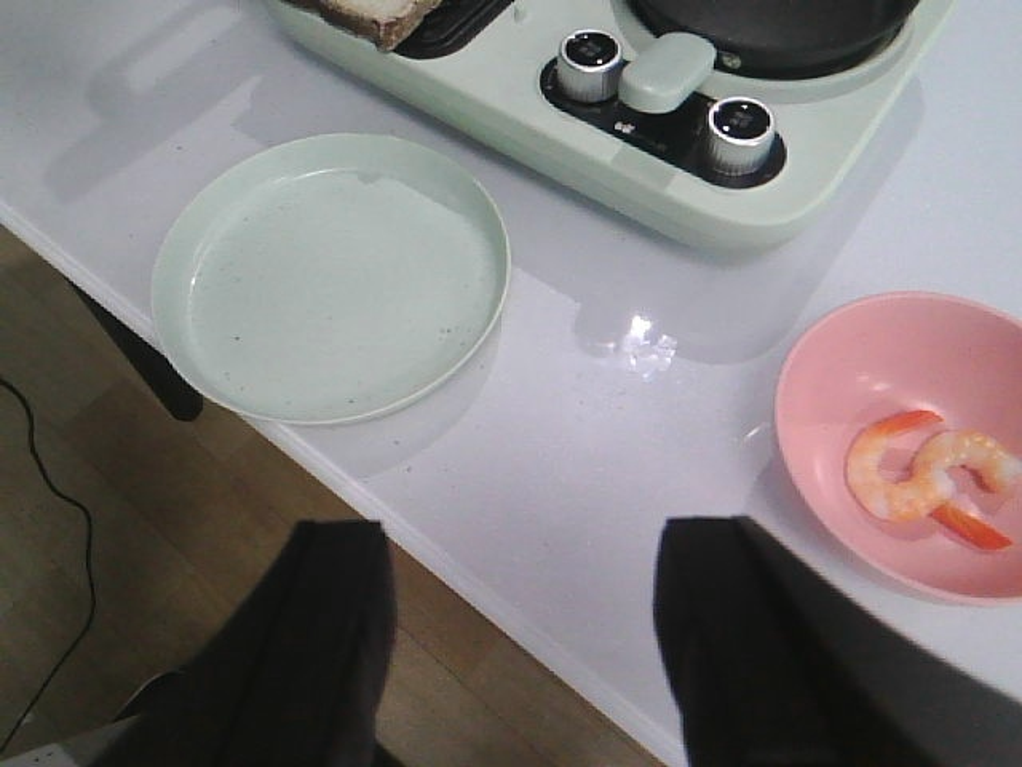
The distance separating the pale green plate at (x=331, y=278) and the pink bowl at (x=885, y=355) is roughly 0.278 metres.
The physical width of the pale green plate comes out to 0.183 metres.
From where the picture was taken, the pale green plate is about 0.426 metres away.
